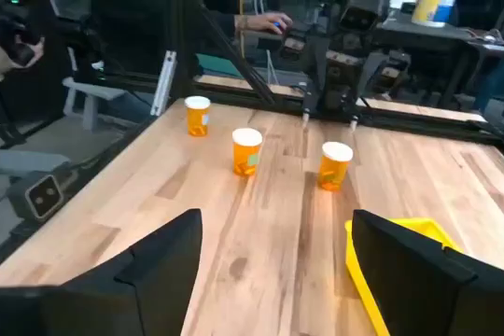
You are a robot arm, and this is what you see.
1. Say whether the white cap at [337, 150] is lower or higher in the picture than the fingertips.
higher
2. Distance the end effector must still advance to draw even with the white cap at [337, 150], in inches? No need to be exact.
14 inches
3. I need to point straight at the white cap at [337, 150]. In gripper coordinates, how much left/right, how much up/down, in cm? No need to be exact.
right: 12 centimeters, down: 8 centimeters
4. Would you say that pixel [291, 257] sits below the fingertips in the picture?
yes
